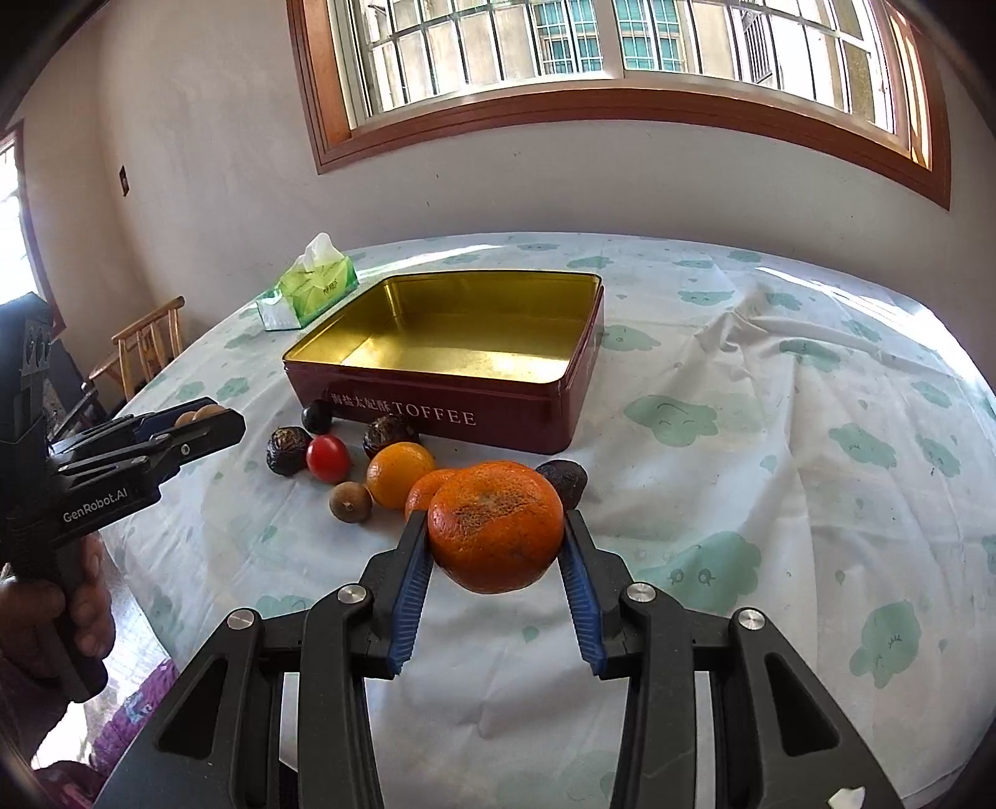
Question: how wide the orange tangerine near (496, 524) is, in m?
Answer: 0.039

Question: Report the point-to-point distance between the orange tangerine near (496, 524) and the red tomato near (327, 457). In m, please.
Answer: 0.166

